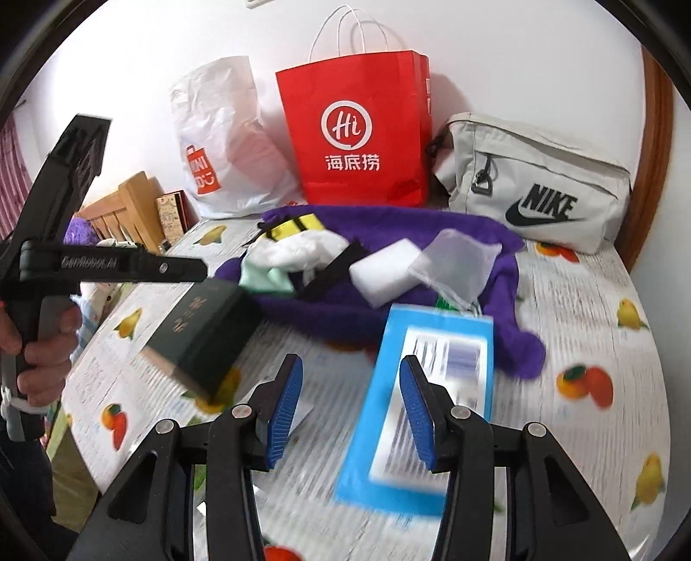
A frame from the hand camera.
depth to the purple cloth located at (324, 316): 25.5 centimetres
further back: pixel (136, 390) or pixel (459, 209): pixel (459, 209)
pixel (281, 490) distance to camera: 16.9 centimetres
which farther pixel (267, 157) or pixel (270, 257): pixel (267, 157)
viewer distance to pixel (218, 143): 35.8 centimetres
estimated depth of pixel (146, 294): 37.5 centimetres
true distance pixel (218, 143) to the purple cloth located at (324, 316): 35.8 centimetres
